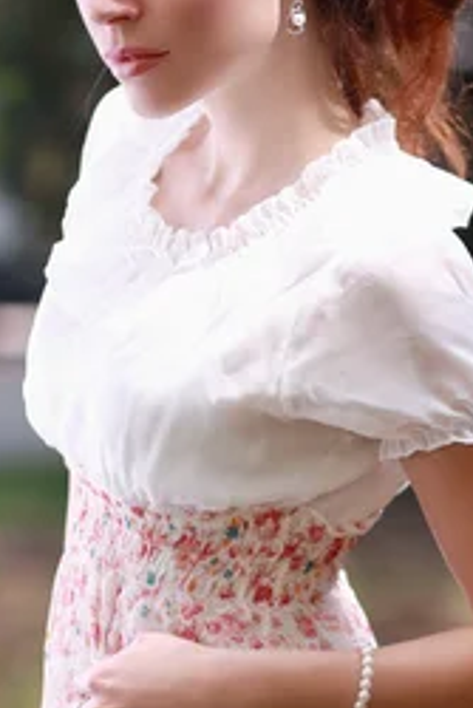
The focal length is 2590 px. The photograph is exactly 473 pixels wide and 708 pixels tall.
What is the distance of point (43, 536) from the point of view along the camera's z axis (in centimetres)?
1503

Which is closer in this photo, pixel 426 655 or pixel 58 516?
pixel 426 655

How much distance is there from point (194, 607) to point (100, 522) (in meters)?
0.13

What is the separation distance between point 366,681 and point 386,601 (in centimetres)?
1064

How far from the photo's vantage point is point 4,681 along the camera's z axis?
11234 mm

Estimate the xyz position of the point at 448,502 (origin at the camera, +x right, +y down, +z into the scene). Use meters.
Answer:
(0.18, 0.12, 2.14)

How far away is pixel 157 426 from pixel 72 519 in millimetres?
216

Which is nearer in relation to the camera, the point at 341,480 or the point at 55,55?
the point at 341,480

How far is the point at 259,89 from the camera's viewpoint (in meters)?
2.30

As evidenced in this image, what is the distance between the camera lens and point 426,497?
2.17m

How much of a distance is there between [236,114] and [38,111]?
14470 millimetres

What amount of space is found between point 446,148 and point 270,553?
0.49 metres

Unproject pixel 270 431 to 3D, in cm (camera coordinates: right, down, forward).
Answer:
(3, 6, 215)

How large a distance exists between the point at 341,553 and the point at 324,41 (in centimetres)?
46

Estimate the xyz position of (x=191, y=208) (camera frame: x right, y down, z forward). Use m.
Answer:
(-0.04, -0.13, 2.37)

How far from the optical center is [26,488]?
16880 mm

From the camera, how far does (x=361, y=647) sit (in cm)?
225

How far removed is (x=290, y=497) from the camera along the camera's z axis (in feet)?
7.09

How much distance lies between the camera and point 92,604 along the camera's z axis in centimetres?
226

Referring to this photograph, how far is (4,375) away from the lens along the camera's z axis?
24462 mm

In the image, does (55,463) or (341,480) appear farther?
(55,463)
